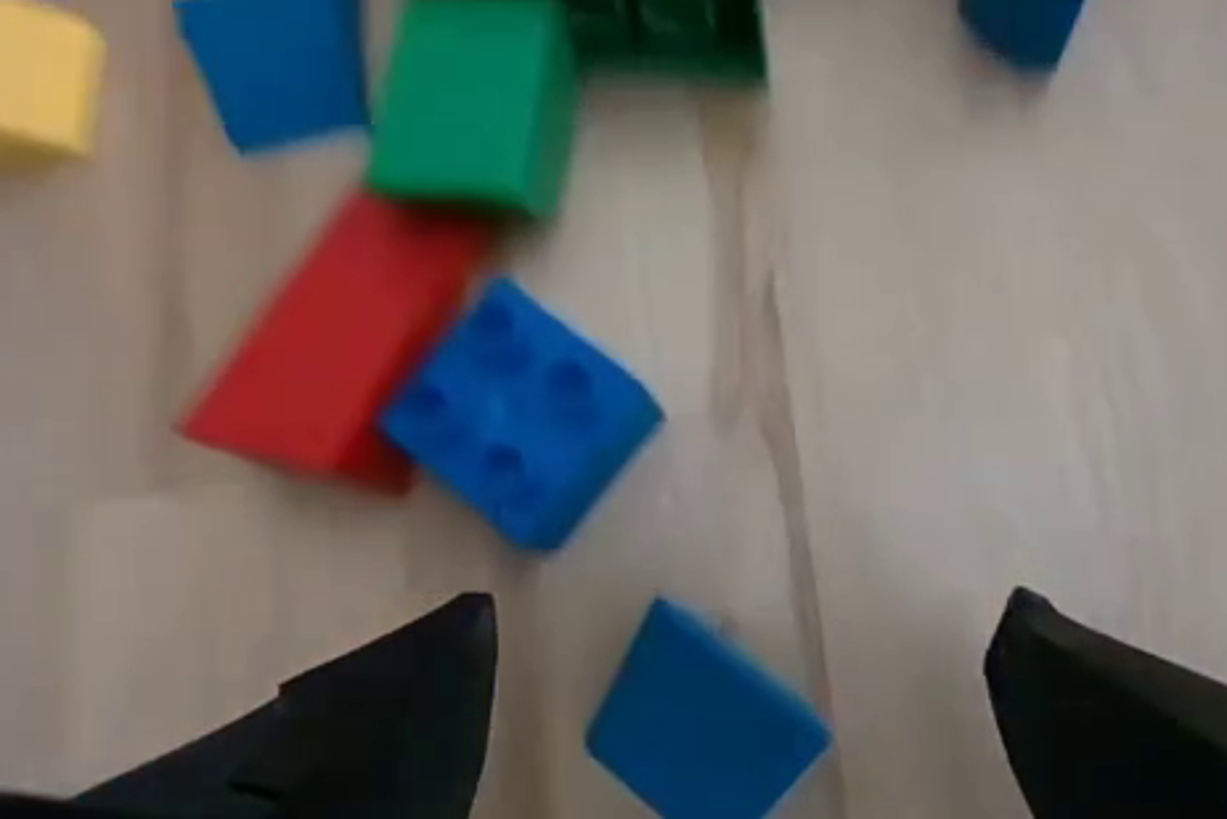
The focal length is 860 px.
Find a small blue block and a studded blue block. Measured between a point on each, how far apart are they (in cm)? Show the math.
Small blue block: pixel (708, 727), depth ≈ 13.4 cm
Studded blue block: pixel (515, 412), depth ≈ 13.9 cm
Gap in the image plane ≈ 5.8 cm
Depth gap = 13.9 - 13.4 = 0.5 cm
Total distance = √(gap in the image plane² + depth gap²) = √(5.8² + 0.5²) = 5.8 cm
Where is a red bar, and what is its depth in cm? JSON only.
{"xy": [332, 343], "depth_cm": 15.1}
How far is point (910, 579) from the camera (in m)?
0.139
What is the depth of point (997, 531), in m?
0.139
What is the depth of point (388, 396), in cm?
14.8
